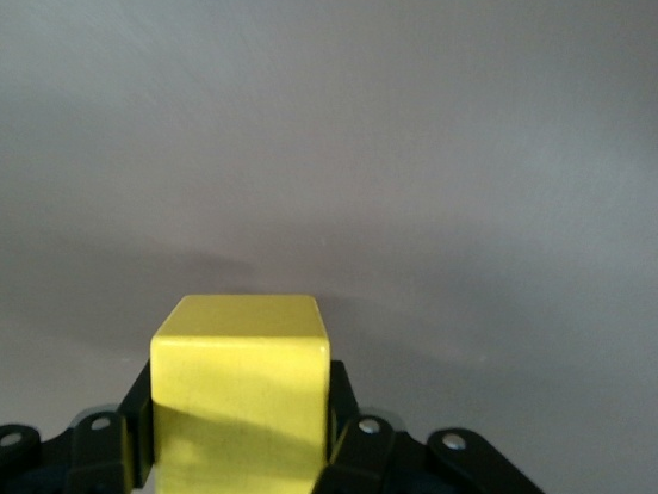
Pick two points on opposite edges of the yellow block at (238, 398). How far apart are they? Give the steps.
Real span ≈ 5.0 cm
Endpoints: (153, 398), (327, 398)
Span in pixels = 327 - 153 = 174 px
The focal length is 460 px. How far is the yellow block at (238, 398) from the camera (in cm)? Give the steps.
Distance from the camera = focal length * real span / span in pixels = 460 * 5.0 / 174 = 13.2 cm
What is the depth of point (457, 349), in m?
0.224
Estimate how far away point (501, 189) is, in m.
0.210
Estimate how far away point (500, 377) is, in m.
0.226
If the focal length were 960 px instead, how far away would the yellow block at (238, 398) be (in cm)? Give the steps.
Distance from the camera = focal length * real span / span in pixels = 960 * 5.0 / 174 = 27.6 cm
